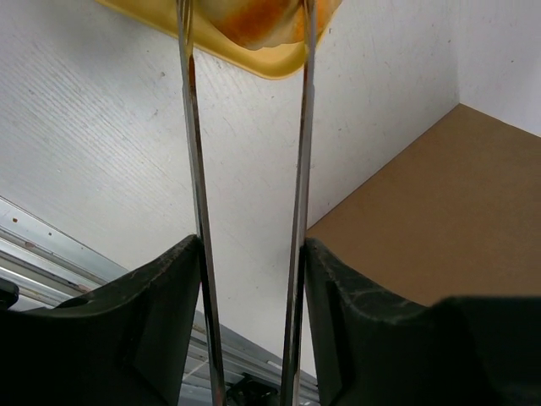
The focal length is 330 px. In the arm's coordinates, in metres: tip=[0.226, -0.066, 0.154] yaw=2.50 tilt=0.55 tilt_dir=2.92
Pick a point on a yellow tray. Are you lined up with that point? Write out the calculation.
Yellow tray: at (279, 63)
Spot straight below the gripper: (166, 124)
Error right in the picture ≈ 0.093 m
Error up in the picture ≈ 0.034 m
Picture right, in the arm's axes = (cos(yaw), sin(yaw)) = (cos(2.50), sin(2.50)) = (-0.801, 0.598)
Picture up, in the arm's axes = (-sin(yaw), cos(yaw)) = (-0.598, -0.801)
Move = error right * picture right + error up * picture up = 0.093 * (-0.801, 0.598) + 0.034 * (-0.598, -0.801) = (-0.095, 0.028) m
New position = tip + move = (0.226, -0.066) + (-0.095, 0.028) = (0.131, -0.038) m
Distance to move = sqrt((-0.095)^2 + 0.028^2) = 0.099 m
Lined up (within 0.02 m)? 0.099 >= 0.02, so no
